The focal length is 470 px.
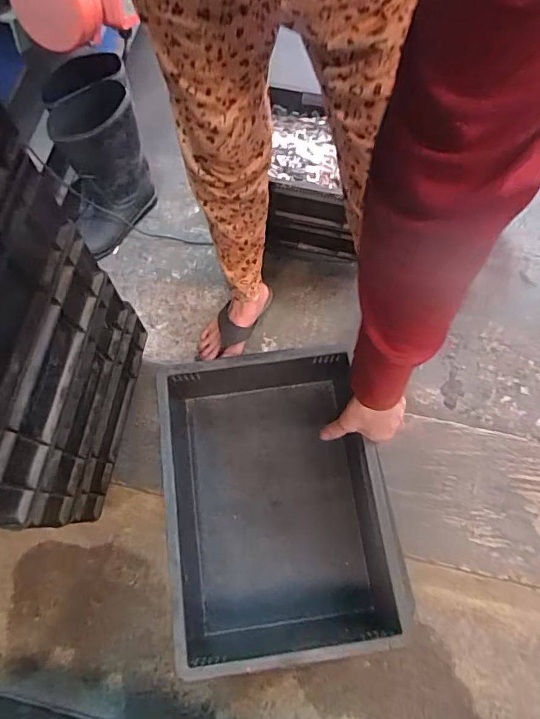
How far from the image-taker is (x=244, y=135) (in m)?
0.649

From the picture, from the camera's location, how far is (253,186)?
2.433 ft

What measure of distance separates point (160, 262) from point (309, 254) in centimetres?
35.1

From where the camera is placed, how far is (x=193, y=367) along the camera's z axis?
588 millimetres

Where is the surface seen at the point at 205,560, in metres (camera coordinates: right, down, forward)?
(-0.083, 0.260, 0.615)

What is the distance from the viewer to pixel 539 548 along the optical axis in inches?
28.52

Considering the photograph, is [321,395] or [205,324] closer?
[321,395]

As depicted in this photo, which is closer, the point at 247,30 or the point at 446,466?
the point at 247,30

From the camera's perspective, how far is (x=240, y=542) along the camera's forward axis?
0.626 m

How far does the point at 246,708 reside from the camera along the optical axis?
2.319ft

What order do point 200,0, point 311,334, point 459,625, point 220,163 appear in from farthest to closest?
point 311,334 → point 459,625 → point 220,163 → point 200,0

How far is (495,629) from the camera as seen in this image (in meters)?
0.740

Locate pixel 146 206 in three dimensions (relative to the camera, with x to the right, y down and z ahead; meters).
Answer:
(-0.300, -0.373, 1.157)

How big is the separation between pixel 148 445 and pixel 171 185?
0.701 metres

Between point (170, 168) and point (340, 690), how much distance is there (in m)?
1.142

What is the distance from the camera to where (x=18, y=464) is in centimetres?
52.6

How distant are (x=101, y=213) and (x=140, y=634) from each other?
84.8 cm

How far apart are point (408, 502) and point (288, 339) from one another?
0.441m

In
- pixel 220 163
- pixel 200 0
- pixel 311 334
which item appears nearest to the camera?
pixel 200 0

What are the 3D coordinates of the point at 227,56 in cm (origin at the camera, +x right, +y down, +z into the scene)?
(-4.8, -34.6, 54.2)

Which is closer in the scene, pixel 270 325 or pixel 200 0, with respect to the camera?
pixel 200 0

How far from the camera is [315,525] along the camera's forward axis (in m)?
0.633

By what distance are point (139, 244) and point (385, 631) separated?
96.2cm
